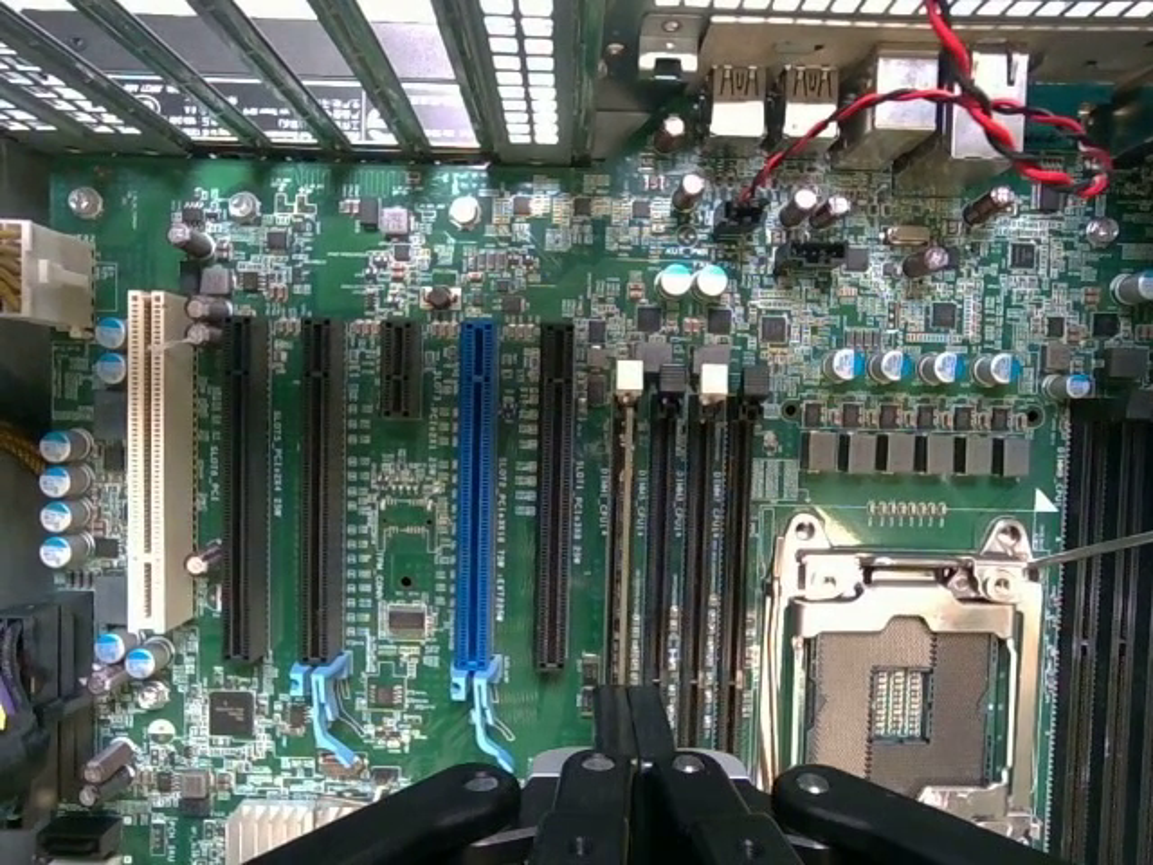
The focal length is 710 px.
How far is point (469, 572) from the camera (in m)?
0.184
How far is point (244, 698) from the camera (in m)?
0.194
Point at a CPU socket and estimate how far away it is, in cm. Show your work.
Location: (901, 669)
Opposite edges: (763, 672), (1036, 679)
Span in pixels = √((1036 - 763)² + (679 - 672)²) = 273 px
Physical span ≈ 7.7 cm
Depth = focal length · physical span / span in pixels = 710 · 7.7 / 273 = 20.0 cm
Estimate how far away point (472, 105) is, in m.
0.156
